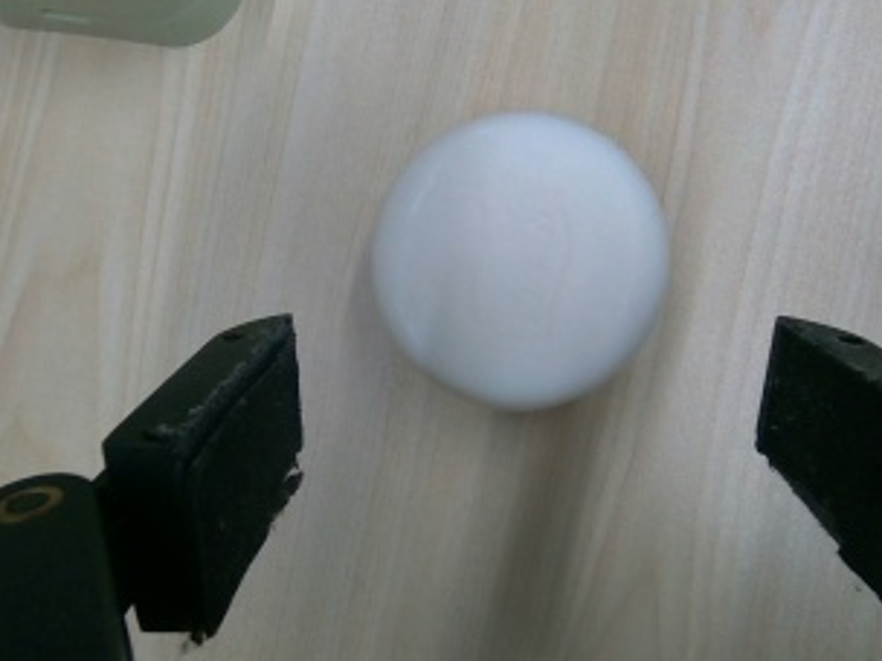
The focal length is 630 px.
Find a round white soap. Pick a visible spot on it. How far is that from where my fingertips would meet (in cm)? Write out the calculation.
Where the fingertips would meet: pixel (529, 355), depth ≈ 11.4 cm
Round white soap: pixel (520, 242), depth ≈ 13.1 cm
Forward = object depth - fingertip depth = 13.1 - 11.4 = 1.7 cm
Right of the fingertips ≈ 0.0 cm
Down from the fingertips ≈ -2.2 cm
Distance = sqrt(forward^2 + right^2 + down^2) = sqrt(1.7^2 + 0.0^2 + (-2.2)^2) = 2.8 cm
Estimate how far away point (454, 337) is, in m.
0.13
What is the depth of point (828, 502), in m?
0.08
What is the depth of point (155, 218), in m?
0.18
